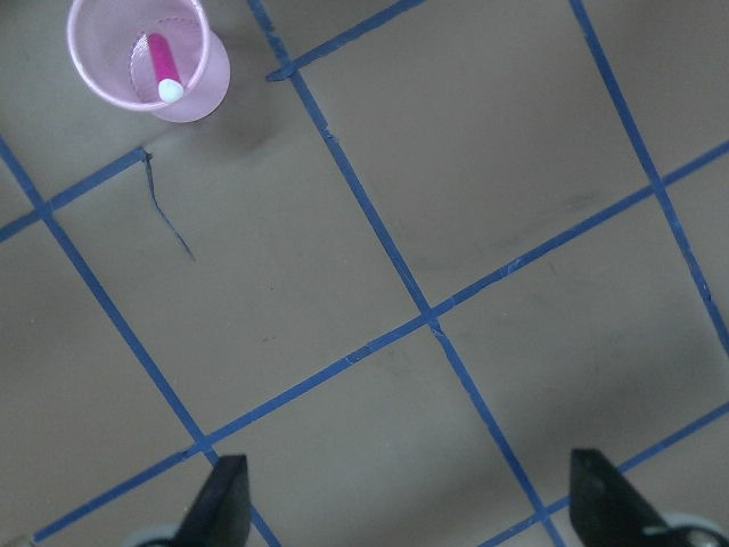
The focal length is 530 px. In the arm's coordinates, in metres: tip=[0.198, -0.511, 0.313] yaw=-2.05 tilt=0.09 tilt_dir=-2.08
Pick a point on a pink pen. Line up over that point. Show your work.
Pink pen: at (171, 90)
Going straight down, the gripper lands at: (349, 298)
Gap right in the picture ≈ -0.113 m
Gap up in the picture ≈ 0.154 m
Picture right, in the arm's axes = (cos(yaw), sin(yaw)) = (cos(-2.05), sin(-2.05)) = (-0.461, -0.887)
Picture up, in the arm's axes = (-sin(yaw), cos(yaw)) = (0.887, -0.461)
Move = gap right × picture right + gap up × picture up = -0.113 × (-0.461, -0.887) + 0.154 × (0.887, -0.461) = (0.189, 0.029) m
Goal = tip + move = (0.198, -0.511) + (0.189, 0.029) = (0.387, -0.482) m
Length of the move = √(0.189² + 0.029²) = 0.191 m
Lined up before moving (within 0.02 m)? 0.191 ≥ 0.02, so no
